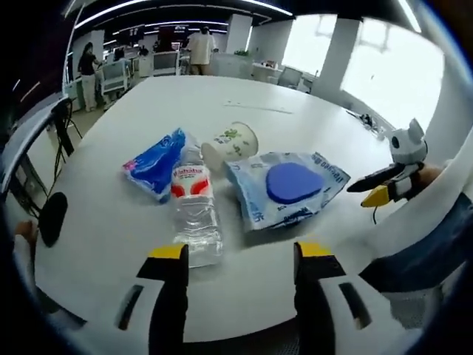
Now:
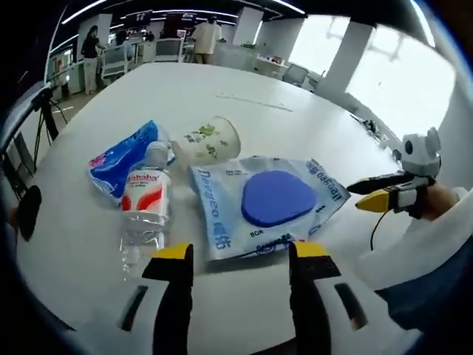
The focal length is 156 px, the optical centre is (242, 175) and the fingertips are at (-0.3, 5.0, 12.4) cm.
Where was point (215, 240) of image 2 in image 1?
[252, 215]
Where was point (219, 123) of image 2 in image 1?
[239, 127]
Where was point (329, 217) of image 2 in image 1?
[335, 194]
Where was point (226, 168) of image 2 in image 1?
[251, 163]
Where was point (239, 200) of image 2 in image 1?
[264, 185]
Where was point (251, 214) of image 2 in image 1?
[276, 194]
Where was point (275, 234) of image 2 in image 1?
[295, 208]
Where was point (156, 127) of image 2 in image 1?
[183, 134]
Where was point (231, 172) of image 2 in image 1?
[255, 165]
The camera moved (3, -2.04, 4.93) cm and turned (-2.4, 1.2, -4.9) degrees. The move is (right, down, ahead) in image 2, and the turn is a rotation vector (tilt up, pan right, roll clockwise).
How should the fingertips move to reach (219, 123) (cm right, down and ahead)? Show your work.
Same point in image 1: (239, 127)
Lens distortion: too large to triangulate
Estimated depth ≈ 21.0 cm
Right of the camera ≈ -3.2 cm
Down from the camera ≈ -7.4 cm
From the fingertips = (right, down, depth) - fingertips = (-3.2, -7.4, 21.0) - (-0.3, 5.0, 12.4) = (-2.9, -12.4, 8.6) cm
Between the fingers? no
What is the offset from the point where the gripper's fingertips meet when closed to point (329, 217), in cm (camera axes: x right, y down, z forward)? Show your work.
Same point in image 1: (335, 194)
Lens distortion: too large to triangulate
Estimated depth ≈ 18.4 cm
Right of the camera ≈ 11.9 cm
Down from the camera ≈ 5.7 cm
From the fingertips = (right, down, depth) - fingertips = (11.9, 5.7, 18.4) - (-0.3, 5.0, 12.4) = (12.2, 0.7, 6.0) cm
Between the fingers? no
